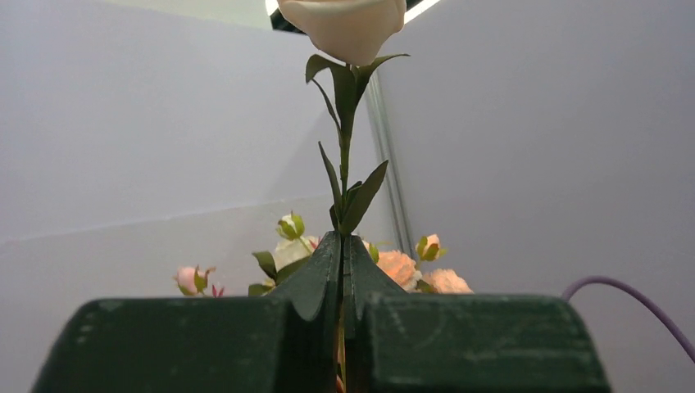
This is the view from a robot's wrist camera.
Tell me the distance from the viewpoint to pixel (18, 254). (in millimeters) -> Estimated at 450 mm.
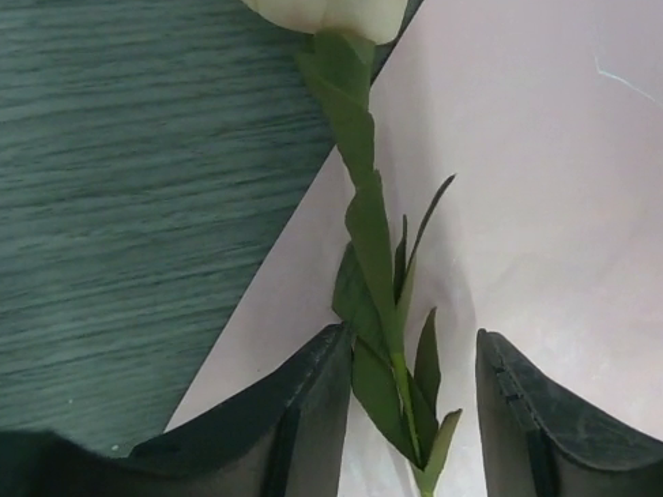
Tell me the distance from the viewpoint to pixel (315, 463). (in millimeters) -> Estimated at 100 mm.
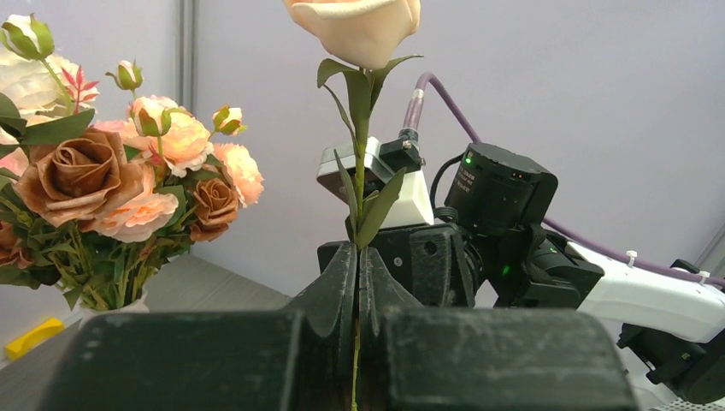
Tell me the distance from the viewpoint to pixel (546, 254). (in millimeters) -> Estimated at 301 mm.
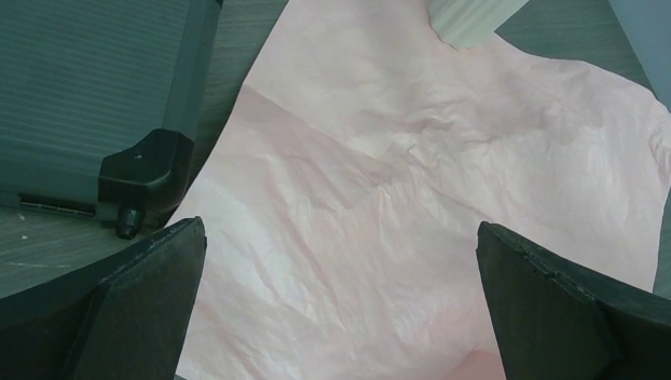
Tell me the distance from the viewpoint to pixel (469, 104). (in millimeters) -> Estimated at 549 mm.
